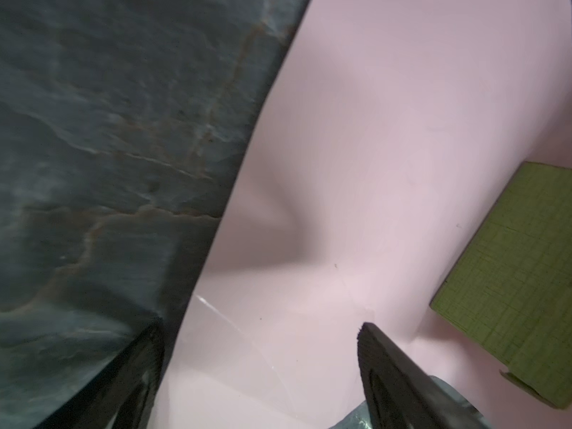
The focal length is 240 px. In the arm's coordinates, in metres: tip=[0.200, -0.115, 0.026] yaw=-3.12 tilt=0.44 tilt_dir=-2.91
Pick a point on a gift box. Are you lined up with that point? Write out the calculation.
Gift box: at (527, 281)
Spot straight below the gripper: (240, 305)
Gap right in the image ≈ 0.190 m
Gap up in the image ≈ -0.024 m (measured parallel to the ground, though from here the point appears above the landing spot)
Image right, in the arm's axes = (cos(yaw), sin(yaw)) = (cos(-3.12), sin(-3.12)) = (-1.000, -0.022)
Image up, in the arm's axes = (-sin(yaw), cos(yaw)) = (0.022, -1.000)
Move = gap right × image right + gap up × image up = 0.190 × (-1.000, -0.022) + (-0.024) × (0.022, -1.000) = (-0.191, 0.020) m
New position = tip + move = (0.200, -0.115) + (-0.191, 0.020) = (0.009, -0.095) m
Distance to move = √((-0.191)² + 0.020²) = 0.192 m
Lined up (within 0.02 m)? 0.192 ≥ 0.02, so no
